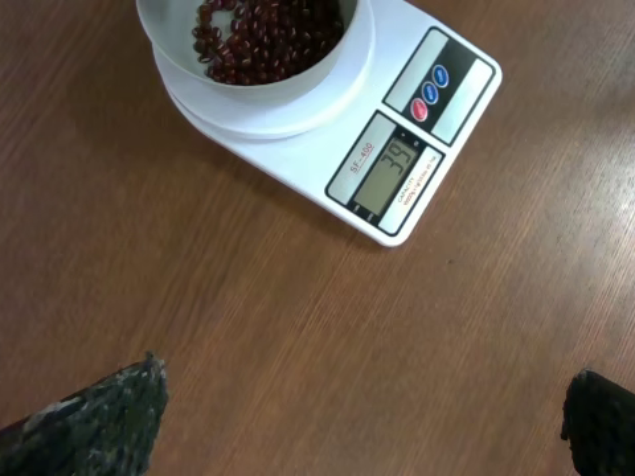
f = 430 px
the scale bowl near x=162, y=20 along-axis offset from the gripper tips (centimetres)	20
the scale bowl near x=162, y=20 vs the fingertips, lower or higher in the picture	higher
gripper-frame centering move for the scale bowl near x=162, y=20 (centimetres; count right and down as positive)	[-12, -8]
